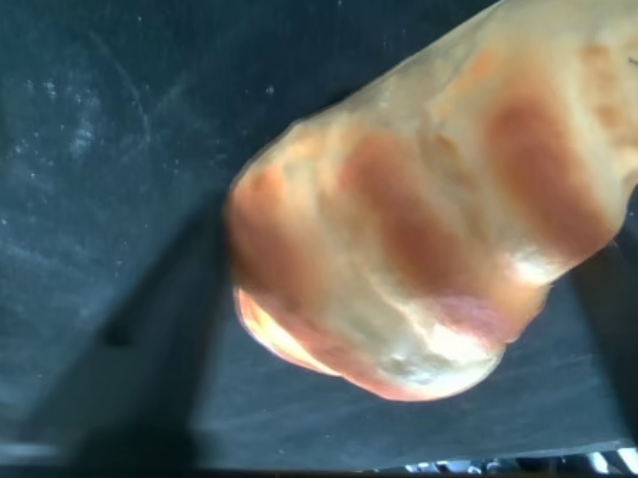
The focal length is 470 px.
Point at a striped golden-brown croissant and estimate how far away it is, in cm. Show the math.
Location: (428, 199)
Endpoints: (413, 57), (609, 238)
Apparent size = √((609 − 413)² + (238 − 57)²) = 267 px
Physical size ≈ 4.9 cm
Distance from the camera = focal length × physical size / apparent size = 470 × 4.9 / 267 = 8.6 cm
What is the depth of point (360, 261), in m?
0.090
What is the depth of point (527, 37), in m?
0.074
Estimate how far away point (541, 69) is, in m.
0.072
